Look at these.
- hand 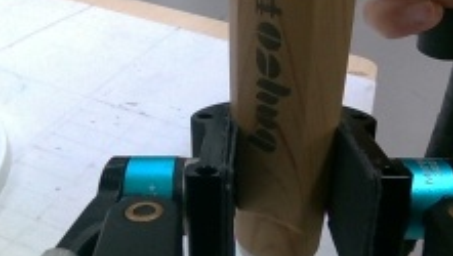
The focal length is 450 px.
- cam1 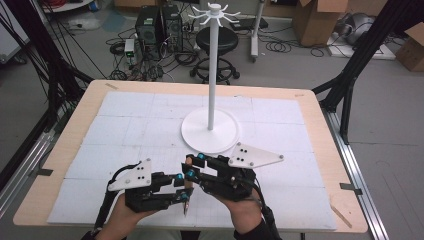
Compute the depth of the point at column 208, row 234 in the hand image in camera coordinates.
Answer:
approx. 3.1 in
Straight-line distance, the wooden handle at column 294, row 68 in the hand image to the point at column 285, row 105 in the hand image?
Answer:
approx. 0.3 in
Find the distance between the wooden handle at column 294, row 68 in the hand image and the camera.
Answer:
approx. 3.4 in
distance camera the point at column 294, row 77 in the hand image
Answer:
approx. 3.4 in
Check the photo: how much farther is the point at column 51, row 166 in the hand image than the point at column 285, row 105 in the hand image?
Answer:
approx. 9.3 in
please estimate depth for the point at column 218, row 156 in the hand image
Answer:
approx. 3.3 in
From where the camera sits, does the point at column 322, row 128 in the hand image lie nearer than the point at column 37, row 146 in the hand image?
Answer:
yes
